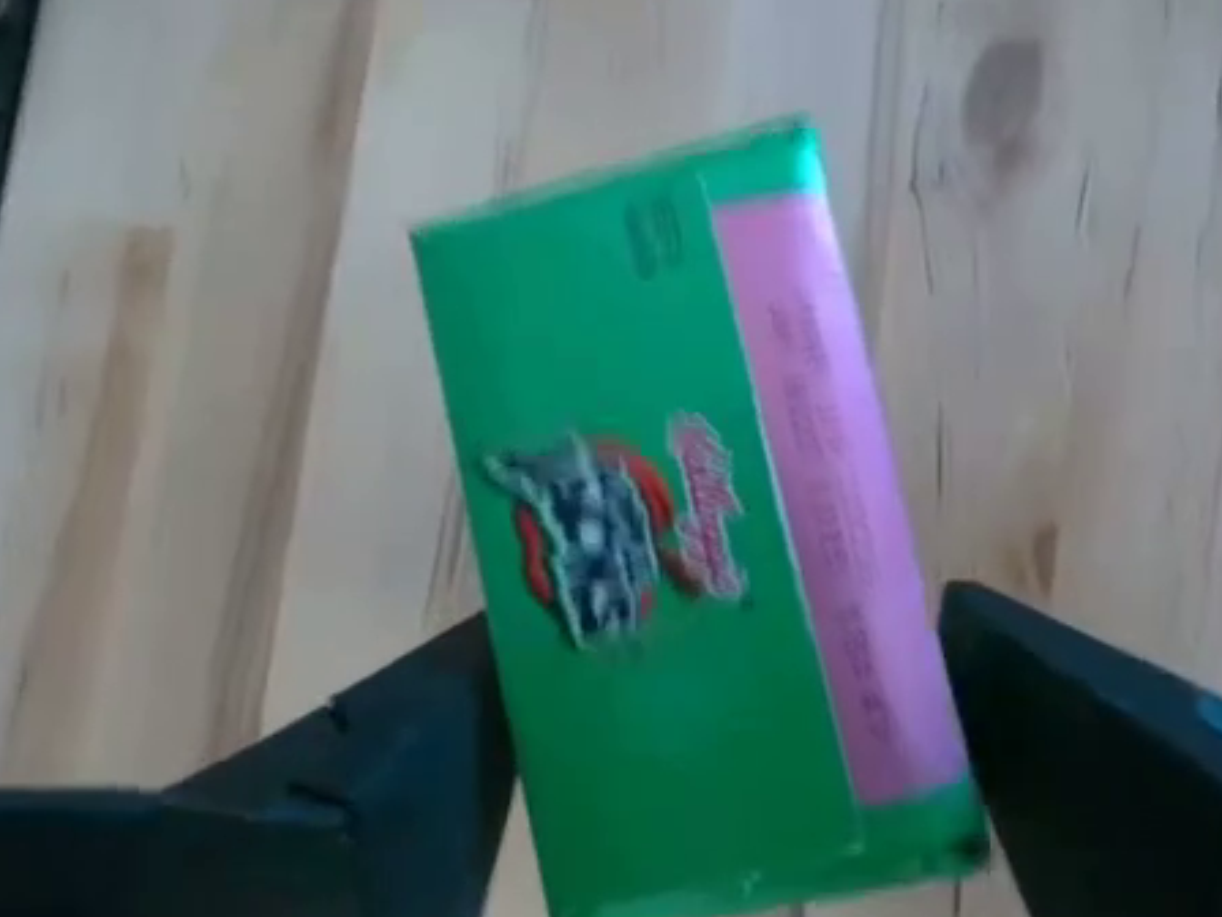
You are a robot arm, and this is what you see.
Measure longest side of the box near (724, 661).
A. 0.239 m
B. 0.069 m
C. 0.128 m
D. 0.037 m
B

Before I do anything, I need to know how wide the box near (724, 661) is.
A. 0.062 m
B. 0.039 m
B

camera to the box near (724, 661) distance pls
A. 0.129 m
B. 0.079 m
B

